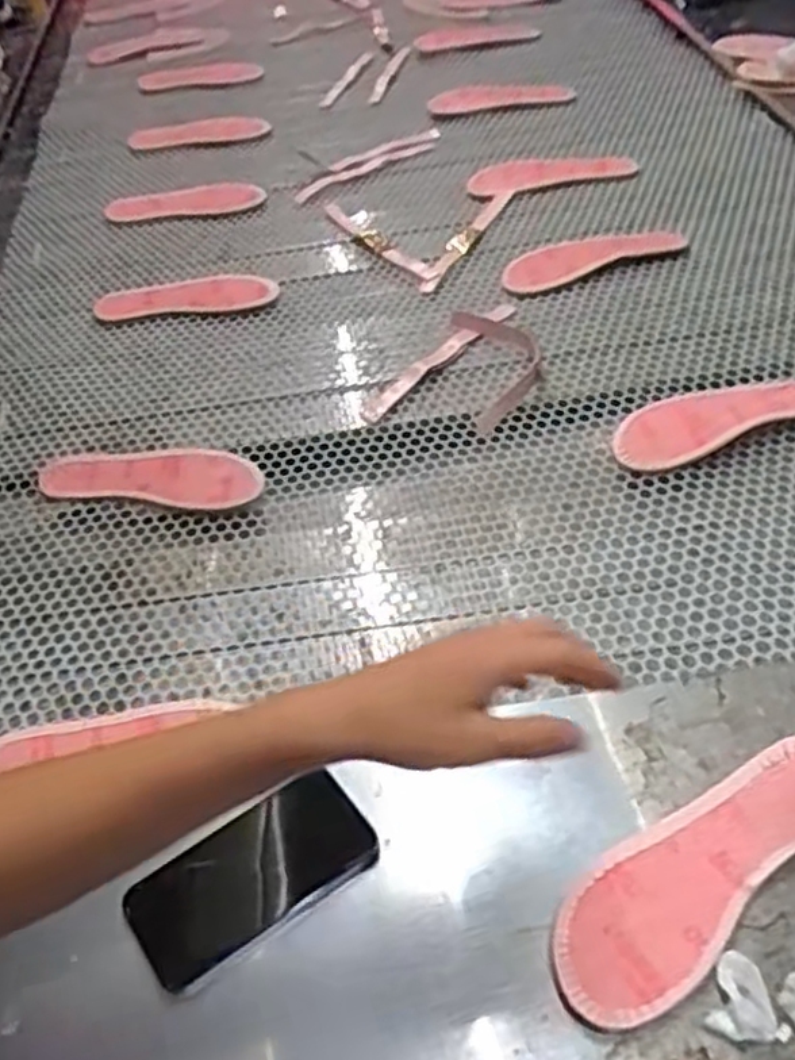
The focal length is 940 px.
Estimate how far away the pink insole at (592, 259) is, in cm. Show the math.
Edge pixels: (502, 287), (680, 233)
Real size ≈ 22.9 cm
Size in the image = √((680 − 502)² + (287 − 233)²) = 186 px
Distance = focal length × real size ÷ size in the image = 940 × 22.9 ÷ 186 = 115.7 cm
